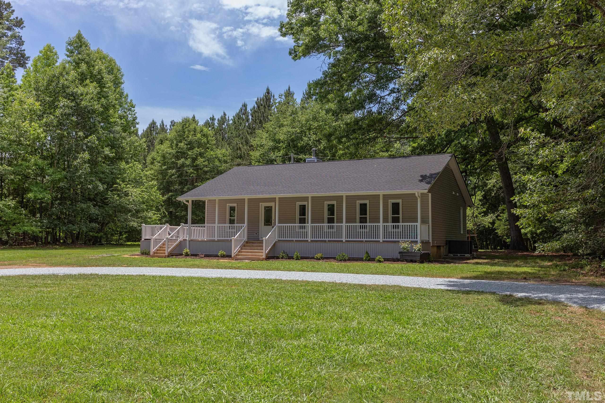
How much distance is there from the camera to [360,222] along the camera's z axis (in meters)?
22.5

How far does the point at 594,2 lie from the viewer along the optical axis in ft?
31.3

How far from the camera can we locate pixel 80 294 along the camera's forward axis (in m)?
8.72

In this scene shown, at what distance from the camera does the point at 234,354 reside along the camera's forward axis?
186 inches

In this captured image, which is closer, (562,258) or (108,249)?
(562,258)

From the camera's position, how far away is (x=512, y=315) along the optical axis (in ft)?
22.9

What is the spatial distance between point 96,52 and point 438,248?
117 feet

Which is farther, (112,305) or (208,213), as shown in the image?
(208,213)

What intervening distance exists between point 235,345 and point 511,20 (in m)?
20.0

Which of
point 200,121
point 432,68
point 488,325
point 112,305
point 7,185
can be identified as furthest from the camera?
point 200,121

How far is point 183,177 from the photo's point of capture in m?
47.4

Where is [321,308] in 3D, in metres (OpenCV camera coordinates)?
(0.33, 1.81, 7.40)

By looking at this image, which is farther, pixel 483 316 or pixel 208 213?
pixel 208 213

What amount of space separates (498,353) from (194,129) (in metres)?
46.9

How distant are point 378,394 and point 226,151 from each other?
4879 cm

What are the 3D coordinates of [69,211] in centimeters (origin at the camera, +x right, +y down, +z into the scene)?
(-1721, 73, 3225)

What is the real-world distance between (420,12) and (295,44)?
12.1 meters

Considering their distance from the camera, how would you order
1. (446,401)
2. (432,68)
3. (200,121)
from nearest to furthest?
(446,401)
(432,68)
(200,121)

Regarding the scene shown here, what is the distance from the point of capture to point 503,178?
2544 cm

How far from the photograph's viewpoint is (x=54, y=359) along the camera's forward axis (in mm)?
4473

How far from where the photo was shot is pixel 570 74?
854cm

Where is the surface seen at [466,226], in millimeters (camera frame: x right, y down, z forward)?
(11731, 1822, 31125)

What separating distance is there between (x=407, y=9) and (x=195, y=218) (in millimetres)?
38873
